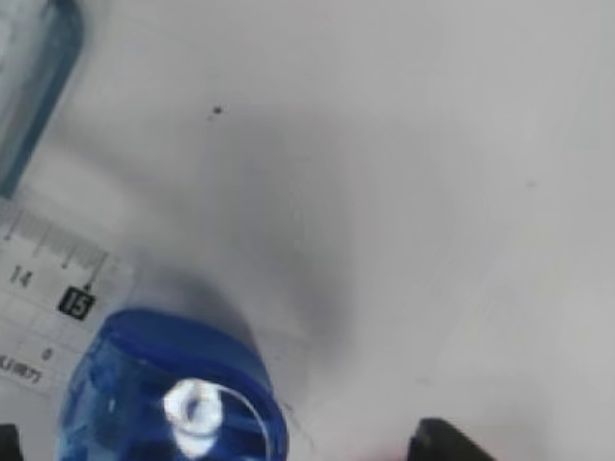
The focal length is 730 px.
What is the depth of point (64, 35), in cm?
11.3
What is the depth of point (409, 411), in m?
0.153
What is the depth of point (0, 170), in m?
0.118
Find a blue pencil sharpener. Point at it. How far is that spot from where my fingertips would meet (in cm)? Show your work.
Where the fingertips would meet: pixel (213, 443), depth ≈ 12.1 cm
Blue pencil sharpener: pixel (173, 433), depth ≈ 13.0 cm
Ahead = object depth - fingertip depth = 13.0 - 12.1 = 0.9 cm
Right of the fingertips ≈ -0.7 cm
Down from the fingertips ≈ 0.0 cm
Total distance = √(ahead² + right² + down²) = √(0.9² + (-0.7)² + 0.0²) = 1.1 cm
